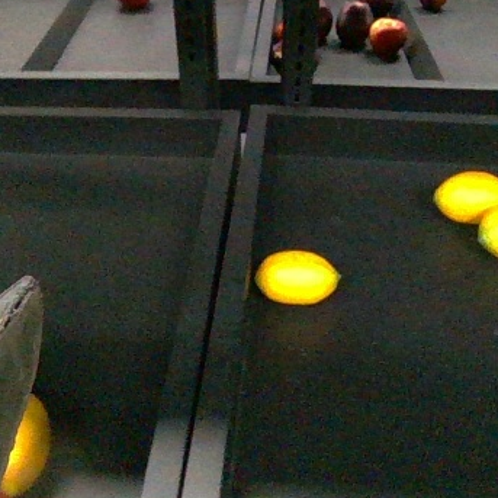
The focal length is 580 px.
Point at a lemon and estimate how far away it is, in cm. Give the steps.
Location: (296, 278)
Endpoints: (297, 250), (297, 304)
Size in the image = 304 − 250 = 54 px
Actual size ≈ 5.7 cm
Depth = focal length × actual size / size in the image = 580 × 5.7 / 54 = 61.2 cm
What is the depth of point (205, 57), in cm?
85.2
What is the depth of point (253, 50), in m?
1.086
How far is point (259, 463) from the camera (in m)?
0.479
